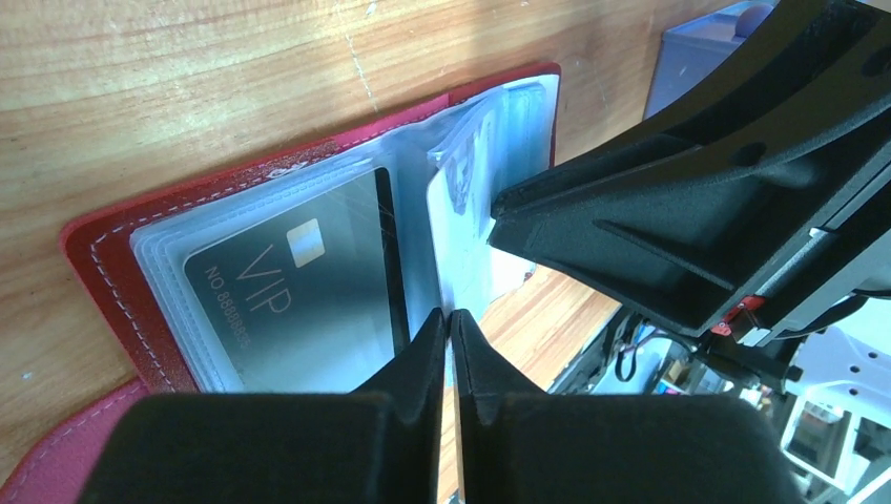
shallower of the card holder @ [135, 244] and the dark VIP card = the card holder
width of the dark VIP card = 0.055 m
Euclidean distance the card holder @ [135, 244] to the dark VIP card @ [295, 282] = 0.037 m
